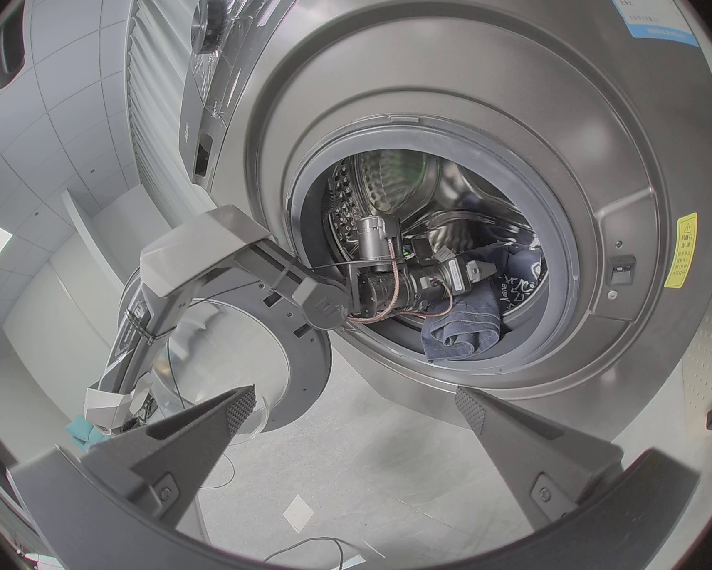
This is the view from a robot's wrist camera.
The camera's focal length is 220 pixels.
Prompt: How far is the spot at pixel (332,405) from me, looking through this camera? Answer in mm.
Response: 723

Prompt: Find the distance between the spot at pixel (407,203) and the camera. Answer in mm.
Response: 476

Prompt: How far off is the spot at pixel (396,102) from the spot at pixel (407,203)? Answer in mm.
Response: 385

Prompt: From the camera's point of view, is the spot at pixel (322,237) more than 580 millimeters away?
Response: no

